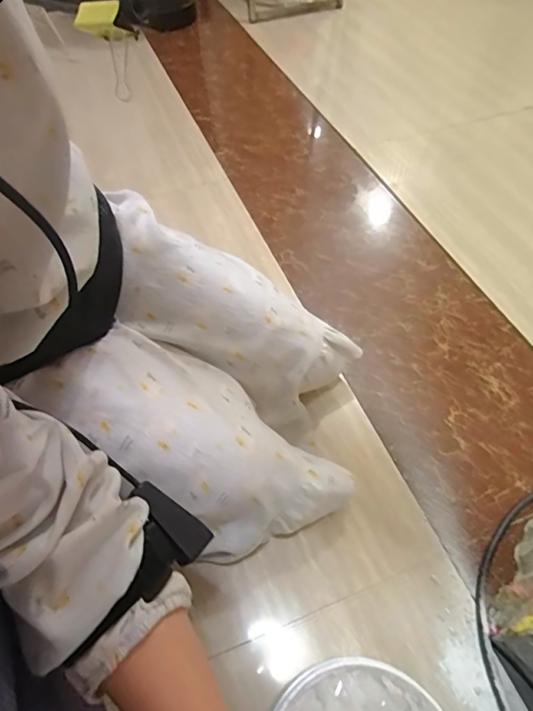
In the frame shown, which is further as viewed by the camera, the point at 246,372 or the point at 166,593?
the point at 246,372

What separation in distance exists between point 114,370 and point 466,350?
1.715 ft

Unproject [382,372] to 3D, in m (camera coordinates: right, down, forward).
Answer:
(0.171, 0.025, 0.677)

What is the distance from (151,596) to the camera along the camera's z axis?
0.28 m

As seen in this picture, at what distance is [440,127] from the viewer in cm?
104.9

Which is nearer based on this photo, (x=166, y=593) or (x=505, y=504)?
(x=166, y=593)

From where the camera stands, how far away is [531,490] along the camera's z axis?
0.57m

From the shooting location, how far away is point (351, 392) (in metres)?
0.66

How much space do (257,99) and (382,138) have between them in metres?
0.32

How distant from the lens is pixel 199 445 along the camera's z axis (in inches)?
17.51

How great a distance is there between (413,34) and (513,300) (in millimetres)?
1184

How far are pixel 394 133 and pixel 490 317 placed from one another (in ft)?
1.81

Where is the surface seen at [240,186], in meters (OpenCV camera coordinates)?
(-0.053, -0.346, 0.943)

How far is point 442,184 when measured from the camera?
3.087ft

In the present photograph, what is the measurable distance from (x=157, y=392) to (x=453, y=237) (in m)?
0.64

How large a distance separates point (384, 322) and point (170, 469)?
1.428ft

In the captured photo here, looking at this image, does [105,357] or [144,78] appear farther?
[144,78]

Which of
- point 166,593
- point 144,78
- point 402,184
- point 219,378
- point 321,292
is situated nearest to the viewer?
point 166,593

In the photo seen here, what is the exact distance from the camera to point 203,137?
40.77 inches

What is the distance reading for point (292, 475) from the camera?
487 mm

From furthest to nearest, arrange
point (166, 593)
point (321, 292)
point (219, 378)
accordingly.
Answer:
point (321, 292) > point (219, 378) > point (166, 593)

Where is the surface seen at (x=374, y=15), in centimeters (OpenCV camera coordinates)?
(35.4, -111.2, 152.8)

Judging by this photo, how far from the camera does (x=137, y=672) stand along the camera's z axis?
269 mm
